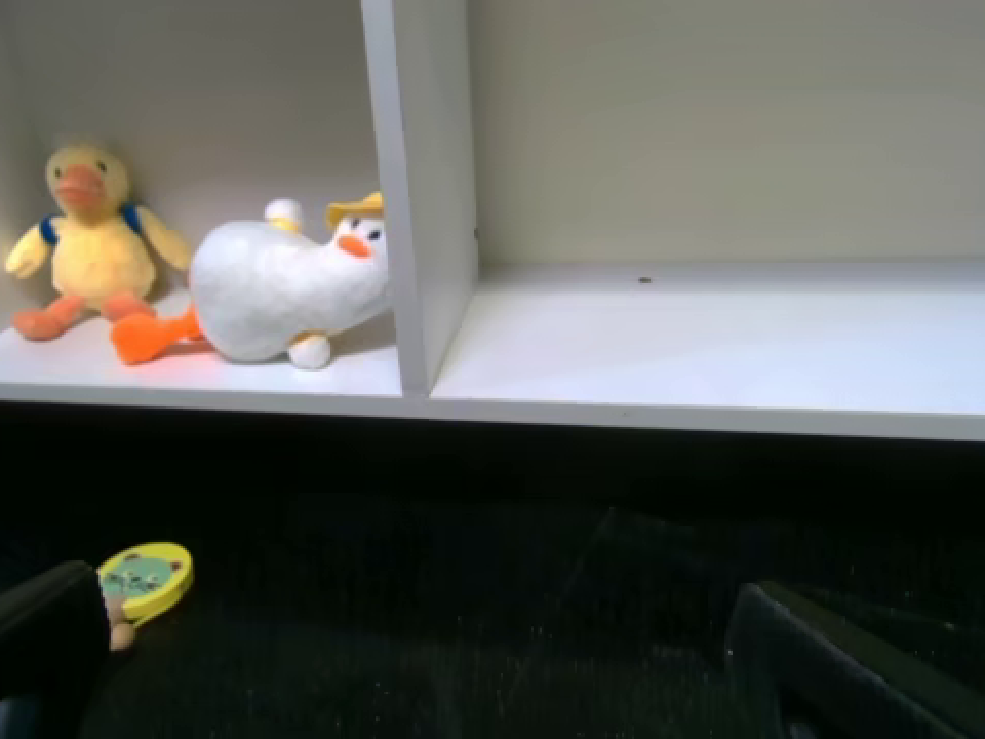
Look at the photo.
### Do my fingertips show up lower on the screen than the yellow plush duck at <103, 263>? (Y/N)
Y.

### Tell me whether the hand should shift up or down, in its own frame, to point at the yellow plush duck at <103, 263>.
Down.

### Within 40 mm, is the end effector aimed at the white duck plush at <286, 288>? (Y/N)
N.

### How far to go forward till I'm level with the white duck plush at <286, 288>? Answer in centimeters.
23.8 cm.

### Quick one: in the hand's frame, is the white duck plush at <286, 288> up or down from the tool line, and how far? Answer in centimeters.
Down: 4.5 cm.

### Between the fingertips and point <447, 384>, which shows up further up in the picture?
Point <447, 384>.

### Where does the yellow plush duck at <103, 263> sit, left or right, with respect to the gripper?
Left.

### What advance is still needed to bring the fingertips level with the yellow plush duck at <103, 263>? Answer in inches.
13.4 in.

